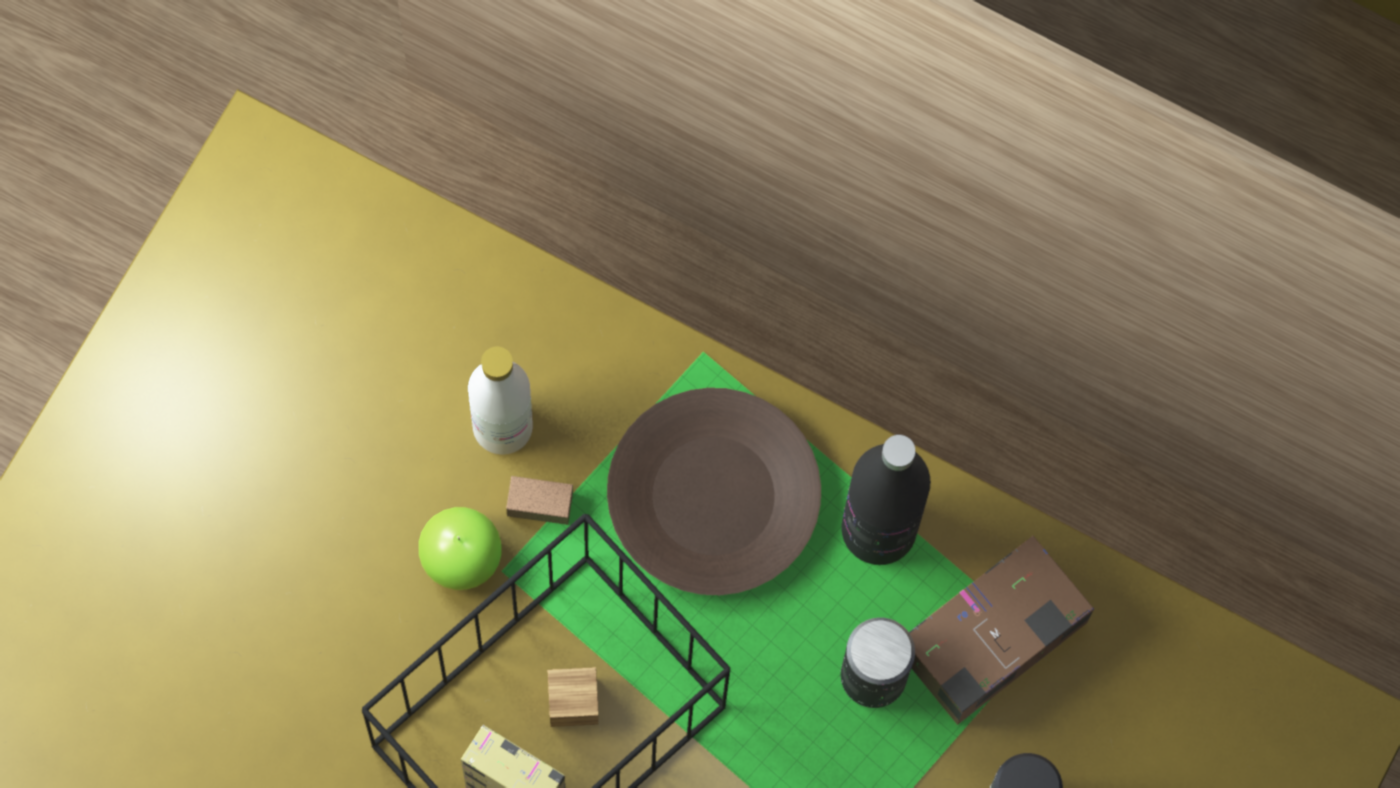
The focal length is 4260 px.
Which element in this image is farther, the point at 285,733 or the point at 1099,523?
the point at 1099,523

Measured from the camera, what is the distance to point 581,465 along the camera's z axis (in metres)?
4.265

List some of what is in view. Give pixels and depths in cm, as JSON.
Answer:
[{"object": "plate", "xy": [713, 491], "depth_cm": 425.5}, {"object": "box", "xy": [997, 629], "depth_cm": 416.0}]

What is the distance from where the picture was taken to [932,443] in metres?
5.035

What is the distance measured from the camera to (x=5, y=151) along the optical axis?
5.109 metres

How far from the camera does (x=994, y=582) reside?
4.173 metres

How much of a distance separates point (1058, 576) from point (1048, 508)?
844 millimetres

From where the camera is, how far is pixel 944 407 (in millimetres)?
5047

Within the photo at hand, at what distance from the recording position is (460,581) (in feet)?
13.698

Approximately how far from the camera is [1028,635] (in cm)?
415.9

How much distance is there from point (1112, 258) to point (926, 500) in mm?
491

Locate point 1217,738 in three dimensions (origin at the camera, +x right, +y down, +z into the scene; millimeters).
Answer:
(511, 340, 4203)

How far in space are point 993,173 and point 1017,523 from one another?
1.263ft

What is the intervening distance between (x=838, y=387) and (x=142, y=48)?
939mm

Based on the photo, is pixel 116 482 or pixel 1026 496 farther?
pixel 1026 496

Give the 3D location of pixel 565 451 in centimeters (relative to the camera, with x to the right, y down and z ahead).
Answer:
(-13.5, 5.8, 426.9)

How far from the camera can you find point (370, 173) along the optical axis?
434.4 centimetres
